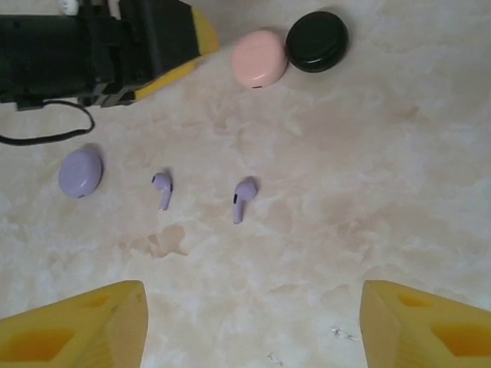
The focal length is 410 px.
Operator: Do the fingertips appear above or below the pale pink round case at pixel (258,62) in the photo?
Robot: Below.
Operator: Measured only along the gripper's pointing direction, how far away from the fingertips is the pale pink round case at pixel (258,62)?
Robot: 25.6 cm.
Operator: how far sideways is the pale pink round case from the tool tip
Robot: Right 0.6 cm.
